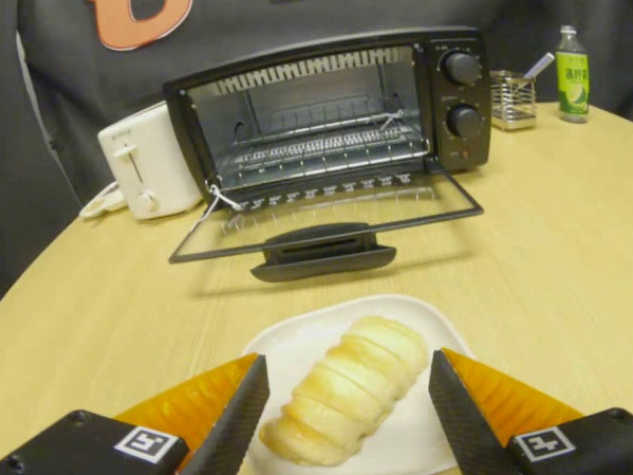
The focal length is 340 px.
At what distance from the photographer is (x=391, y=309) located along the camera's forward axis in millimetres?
213

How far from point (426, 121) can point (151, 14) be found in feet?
2.459

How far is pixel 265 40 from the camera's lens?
63.1 cm

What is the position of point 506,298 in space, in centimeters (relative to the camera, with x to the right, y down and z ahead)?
(12.2, 4.7, 19.3)

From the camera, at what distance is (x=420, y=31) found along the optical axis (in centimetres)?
26.3

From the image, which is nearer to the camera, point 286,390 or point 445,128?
point 286,390

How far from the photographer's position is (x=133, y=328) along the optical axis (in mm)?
260

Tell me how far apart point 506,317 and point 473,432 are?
124 mm

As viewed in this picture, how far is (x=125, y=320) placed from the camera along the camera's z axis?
10.78 inches

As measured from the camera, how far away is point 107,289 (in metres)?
0.332

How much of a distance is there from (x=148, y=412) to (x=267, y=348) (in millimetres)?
121

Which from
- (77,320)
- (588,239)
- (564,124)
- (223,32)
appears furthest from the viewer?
(223,32)

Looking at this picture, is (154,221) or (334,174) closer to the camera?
(334,174)

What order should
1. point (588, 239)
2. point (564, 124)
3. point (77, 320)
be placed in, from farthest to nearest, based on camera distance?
point (564, 124)
point (77, 320)
point (588, 239)

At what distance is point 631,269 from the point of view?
16.7 centimetres

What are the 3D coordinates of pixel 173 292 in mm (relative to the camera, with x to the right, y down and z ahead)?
(-135, 60, 297)

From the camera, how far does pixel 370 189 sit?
0.385 meters

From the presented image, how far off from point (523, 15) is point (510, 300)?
2.800 ft

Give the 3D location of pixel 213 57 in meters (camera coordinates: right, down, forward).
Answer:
(-0.248, -0.464, 0.649)

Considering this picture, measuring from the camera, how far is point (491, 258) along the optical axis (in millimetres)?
233

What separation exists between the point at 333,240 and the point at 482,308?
0.115 m

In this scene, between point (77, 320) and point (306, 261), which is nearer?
point (306, 261)

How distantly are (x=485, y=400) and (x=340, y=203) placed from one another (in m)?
0.301
